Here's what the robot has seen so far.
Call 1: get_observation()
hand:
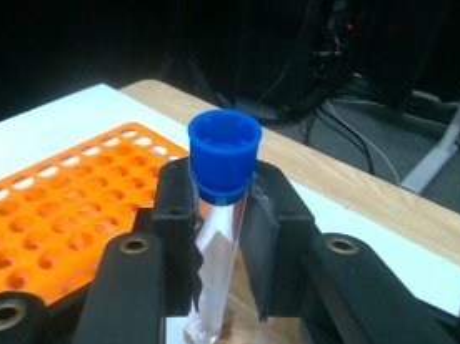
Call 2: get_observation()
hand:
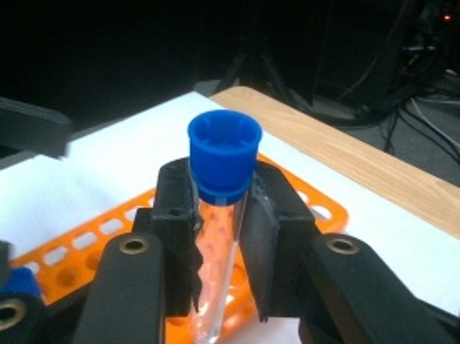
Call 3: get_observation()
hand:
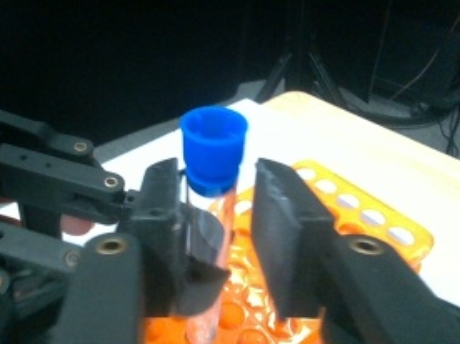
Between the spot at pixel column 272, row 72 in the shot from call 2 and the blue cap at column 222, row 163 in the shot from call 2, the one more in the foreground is the blue cap at column 222, row 163 in the shot from call 2.
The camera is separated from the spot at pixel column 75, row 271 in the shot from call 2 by 0.24 m.
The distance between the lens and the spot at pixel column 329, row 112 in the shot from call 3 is 0.53 m.
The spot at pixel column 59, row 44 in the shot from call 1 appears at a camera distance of 1.16 m.
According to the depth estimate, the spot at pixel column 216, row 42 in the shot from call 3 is 1.32 m from the camera.
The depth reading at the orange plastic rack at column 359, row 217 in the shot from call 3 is 0.29 m.
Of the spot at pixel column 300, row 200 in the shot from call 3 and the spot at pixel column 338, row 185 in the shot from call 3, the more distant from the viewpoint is the spot at pixel column 338, row 185 in the shot from call 3.
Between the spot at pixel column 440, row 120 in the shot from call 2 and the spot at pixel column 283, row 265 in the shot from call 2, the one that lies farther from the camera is the spot at pixel column 440, row 120 in the shot from call 2.
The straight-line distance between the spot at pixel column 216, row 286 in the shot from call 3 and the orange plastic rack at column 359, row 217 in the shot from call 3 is 0.20 m.
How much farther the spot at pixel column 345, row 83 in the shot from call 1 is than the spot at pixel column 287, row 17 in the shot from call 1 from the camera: 0.67 m.
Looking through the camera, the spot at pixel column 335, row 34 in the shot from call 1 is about 1.86 m away.
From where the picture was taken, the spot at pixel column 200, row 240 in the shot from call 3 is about 0.12 m away.
